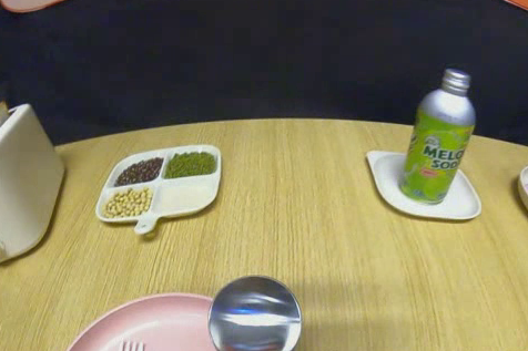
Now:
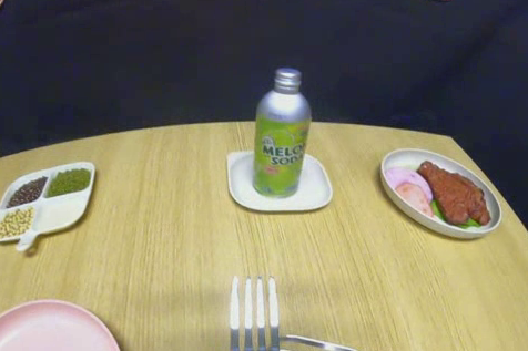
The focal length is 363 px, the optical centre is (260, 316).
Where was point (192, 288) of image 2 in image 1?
[352, 292]
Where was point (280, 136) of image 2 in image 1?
[446, 138]
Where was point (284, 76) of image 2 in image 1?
[454, 77]
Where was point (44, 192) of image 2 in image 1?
[162, 173]
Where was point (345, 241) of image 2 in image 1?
[499, 255]
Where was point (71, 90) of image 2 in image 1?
[183, 73]
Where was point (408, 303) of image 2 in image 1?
out of view
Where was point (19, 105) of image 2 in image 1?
[122, 85]
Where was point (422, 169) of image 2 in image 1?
out of view
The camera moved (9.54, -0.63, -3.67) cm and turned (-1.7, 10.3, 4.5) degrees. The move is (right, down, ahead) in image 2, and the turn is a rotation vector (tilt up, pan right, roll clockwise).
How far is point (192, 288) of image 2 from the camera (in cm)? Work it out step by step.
Same point in image 1: (352, 292)
Lens distortion: too large to triangulate
Depth by eye ≈ 38.0 cm
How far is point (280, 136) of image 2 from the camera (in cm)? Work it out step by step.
Same point in image 1: (446, 138)
Lens distortion: too large to triangulate
Depth by eye ≈ 35.1 cm
